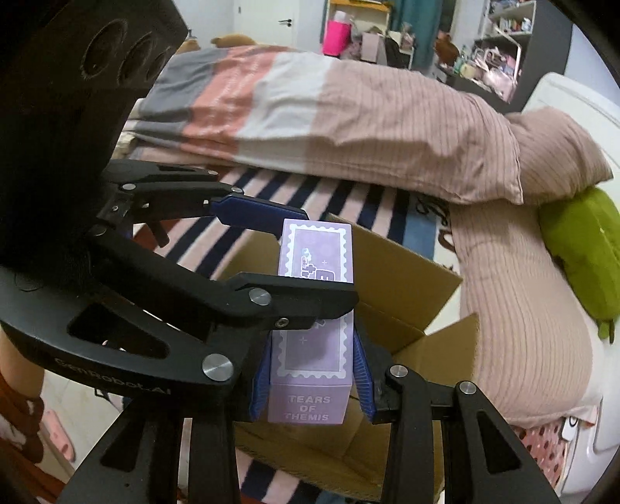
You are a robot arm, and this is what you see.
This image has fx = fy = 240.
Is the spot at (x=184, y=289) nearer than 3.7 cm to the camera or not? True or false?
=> False
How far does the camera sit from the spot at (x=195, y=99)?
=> 43.6 cm
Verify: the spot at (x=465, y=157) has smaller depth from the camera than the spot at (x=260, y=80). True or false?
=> True
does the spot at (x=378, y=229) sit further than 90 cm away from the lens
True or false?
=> False
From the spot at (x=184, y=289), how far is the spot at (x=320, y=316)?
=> 5.4 cm
